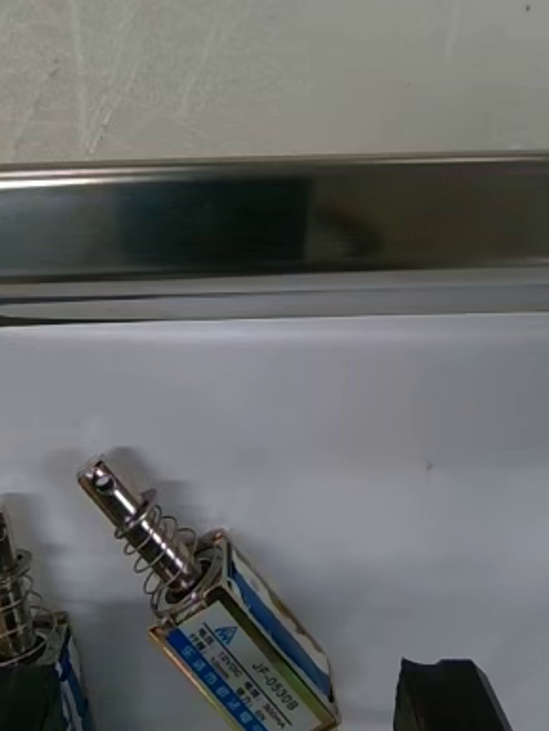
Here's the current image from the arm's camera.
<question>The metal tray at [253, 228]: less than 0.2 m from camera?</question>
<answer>Yes.</answer>
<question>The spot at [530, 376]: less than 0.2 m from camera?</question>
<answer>Yes.</answer>
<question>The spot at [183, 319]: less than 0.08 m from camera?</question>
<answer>No.</answer>
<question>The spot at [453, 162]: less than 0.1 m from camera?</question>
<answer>Yes.</answer>
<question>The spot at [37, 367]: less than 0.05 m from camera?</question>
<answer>No.</answer>
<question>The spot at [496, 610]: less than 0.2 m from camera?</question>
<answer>Yes.</answer>
